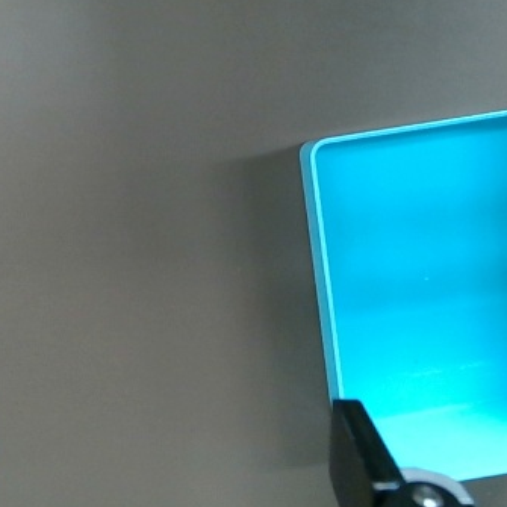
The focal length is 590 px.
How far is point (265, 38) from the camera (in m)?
0.529
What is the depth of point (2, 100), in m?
0.531
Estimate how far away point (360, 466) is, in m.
0.118
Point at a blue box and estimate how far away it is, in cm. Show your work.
Pixel: (459, 289)
Edge pixels: (451, 120), (494, 476)
Apparent size = √((494 - 451)² + (476 - 120)²) = 359 px
Real size ≈ 31.4 cm
Depth = focal length · real size / apparent size = 590 · 31.4 / 359 = 51.6 cm
